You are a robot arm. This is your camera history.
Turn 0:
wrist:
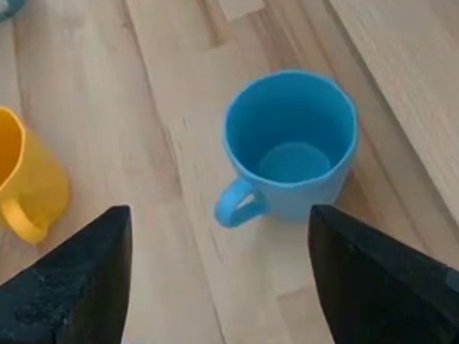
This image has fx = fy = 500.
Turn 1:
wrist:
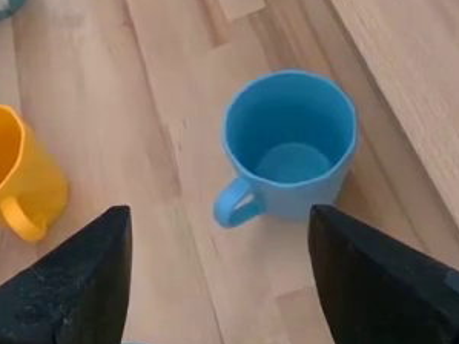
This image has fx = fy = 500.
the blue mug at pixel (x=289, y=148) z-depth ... 17 inches
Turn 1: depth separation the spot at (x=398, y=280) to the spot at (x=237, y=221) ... 11 inches
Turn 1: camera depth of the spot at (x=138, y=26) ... 20 inches
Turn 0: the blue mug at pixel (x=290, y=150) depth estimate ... 17 inches
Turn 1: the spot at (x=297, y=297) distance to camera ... 15 inches
